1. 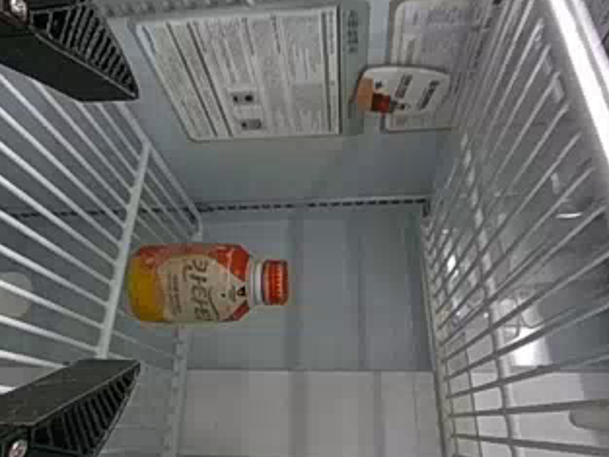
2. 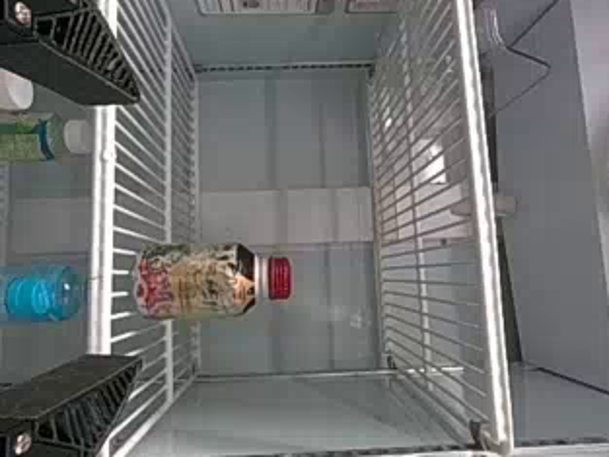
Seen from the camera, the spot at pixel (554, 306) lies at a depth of 55 centimeters.
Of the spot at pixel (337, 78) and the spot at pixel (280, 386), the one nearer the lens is the spot at pixel (280, 386).
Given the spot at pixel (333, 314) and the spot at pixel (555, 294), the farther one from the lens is the spot at pixel (333, 314).
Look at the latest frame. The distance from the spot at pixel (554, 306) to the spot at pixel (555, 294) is 2 centimeters.
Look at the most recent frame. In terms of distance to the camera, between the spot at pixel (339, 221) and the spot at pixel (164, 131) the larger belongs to the spot at pixel (339, 221).
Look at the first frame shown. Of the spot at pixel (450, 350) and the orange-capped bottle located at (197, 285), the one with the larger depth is the spot at pixel (450, 350).
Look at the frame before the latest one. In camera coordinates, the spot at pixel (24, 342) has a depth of 49 centimeters.
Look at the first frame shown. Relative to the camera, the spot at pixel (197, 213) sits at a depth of 52 centimeters.
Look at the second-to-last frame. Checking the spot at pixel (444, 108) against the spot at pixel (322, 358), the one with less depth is the spot at pixel (444, 108).
